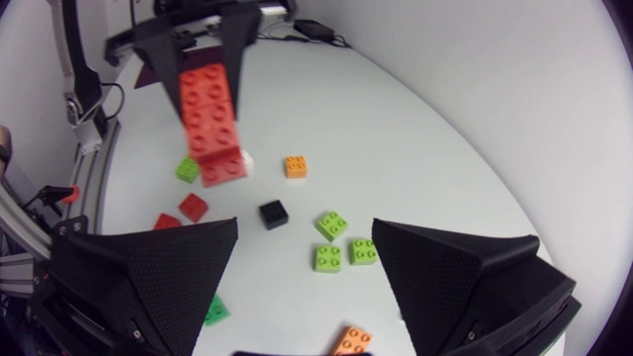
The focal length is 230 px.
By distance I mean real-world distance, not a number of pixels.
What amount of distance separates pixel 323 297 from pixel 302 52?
0.797 m

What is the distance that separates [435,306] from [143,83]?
2.589 feet

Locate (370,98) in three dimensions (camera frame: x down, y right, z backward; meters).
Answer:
(-0.190, 0.174, -0.593)

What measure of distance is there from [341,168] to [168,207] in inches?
11.63

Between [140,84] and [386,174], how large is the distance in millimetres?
730

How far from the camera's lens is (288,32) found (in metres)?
0.989

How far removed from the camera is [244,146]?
1.311 feet

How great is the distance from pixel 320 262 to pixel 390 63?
0.780m

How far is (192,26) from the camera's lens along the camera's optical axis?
13.0 centimetres

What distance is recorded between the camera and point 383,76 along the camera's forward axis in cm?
73.1

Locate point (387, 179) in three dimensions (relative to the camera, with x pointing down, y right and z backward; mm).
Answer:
(24, 143, -391)

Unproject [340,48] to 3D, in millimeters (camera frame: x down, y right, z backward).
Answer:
(-514, 143, -885)

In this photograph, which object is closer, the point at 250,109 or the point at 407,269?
the point at 407,269

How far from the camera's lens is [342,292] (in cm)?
25.0

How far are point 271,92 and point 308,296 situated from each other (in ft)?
1.525

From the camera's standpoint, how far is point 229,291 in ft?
0.758

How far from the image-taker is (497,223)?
34.8 centimetres

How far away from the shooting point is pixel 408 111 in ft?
1.914

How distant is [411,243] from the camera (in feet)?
0.245

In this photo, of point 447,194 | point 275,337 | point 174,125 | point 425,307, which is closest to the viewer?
point 425,307

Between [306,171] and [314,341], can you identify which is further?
[306,171]

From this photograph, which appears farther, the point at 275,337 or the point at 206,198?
the point at 206,198

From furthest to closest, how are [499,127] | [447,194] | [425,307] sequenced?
[499,127] → [447,194] → [425,307]
